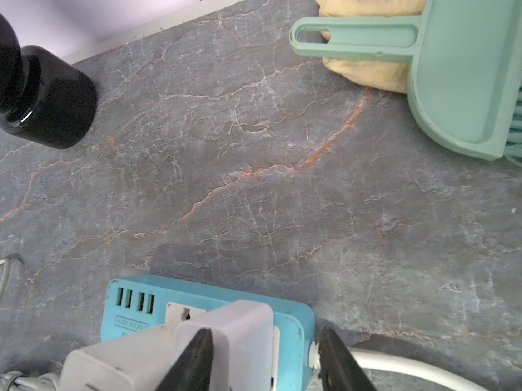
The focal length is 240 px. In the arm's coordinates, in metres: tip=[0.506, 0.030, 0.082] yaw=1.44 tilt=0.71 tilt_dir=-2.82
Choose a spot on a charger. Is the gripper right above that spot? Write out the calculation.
Charger: at (239, 322)
Where the gripper would land: (290, 318)
Error right in the image ≈ -0.011 m
Error up in the image ≈ 0.007 m
Image right, in the arm's axes = (cos(yaw), sin(yaw)) = (cos(1.44), sin(1.44)) = (0.130, 0.991)
Image up, in the arm's axes = (-sin(yaw), cos(yaw)) = (-0.991, 0.130)
Move = error right · image right + error up · image up = -0.011 · (0.130, 0.991) + 0.007 · (-0.991, 0.130) = (-0.008, -0.010) m
New position = tip + move = (0.506, 0.030) + (-0.008, -0.010) = (0.498, 0.020) m
Distance to move = √((-0.008)² + (-0.010)²) = 0.013 m
Lined up (within 0.02 m)? 0.013 < 0.02, so yes
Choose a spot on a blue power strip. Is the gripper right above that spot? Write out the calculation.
Blue power strip: at (127, 314)
Where the gripper would land: (290, 318)
Error right in the image ≈ -0.125 m
Error up in the image ≈ -0.010 m
Image right, in the arm's axes = (cos(yaw), sin(yaw)) = (cos(1.44), sin(1.44)) = (0.130, 0.991)
Image up, in the arm's axes = (-sin(yaw), cos(yaw)) = (-0.991, 0.130)
Move = error right · image right + error up · image up = -0.125 · (0.130, 0.991) + (-0.010) · (-0.991, 0.130) = (-0.006, -0.125) m
New position = tip + move = (0.506, 0.030) + (-0.006, -0.125) = (0.500, -0.095) m
Distance to move = √((-0.006)² + (-0.125)²) = 0.125 m
Lined up (within 0.02 m)? 0.125 ≥ 0.02, so no
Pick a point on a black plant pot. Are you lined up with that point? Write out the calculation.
Black plant pot: at (41, 100)
Where the gripper would land: (290, 318)
Error right in the image ≈ -0.245 m
Error up in the image ≈ 0.167 m
Image right, in the arm's axes = (cos(yaw), sin(yaw)) = (cos(1.44), sin(1.44)) = (0.130, 0.991)
Image up, in the arm's axes = (-sin(yaw), cos(yaw)) = (-0.991, 0.130)
Move = error right · image right + error up · image up = -0.245 · (0.130, 0.991) + 0.167 · (-0.991, 0.130) = (-0.197, -0.221) m
New position = tip + move = (0.506, 0.030) + (-0.197, -0.221) = (0.309, -0.191) m
Distance to move = √((-0.197)² + (-0.221)²) = 0.296 m
Lined up (within 0.02 m)? 0.296 ≥ 0.02, so no
